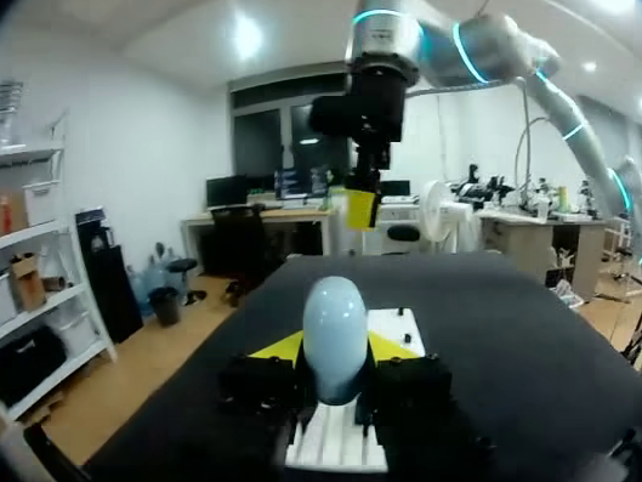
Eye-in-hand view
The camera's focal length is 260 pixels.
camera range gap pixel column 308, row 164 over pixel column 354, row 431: 2.79 metres
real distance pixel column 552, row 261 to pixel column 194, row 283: 3.31 metres
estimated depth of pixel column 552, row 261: 1.21 metres
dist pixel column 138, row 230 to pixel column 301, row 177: 1.67 metres
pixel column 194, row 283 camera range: 2.58 metres
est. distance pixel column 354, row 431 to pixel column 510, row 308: 0.36 metres
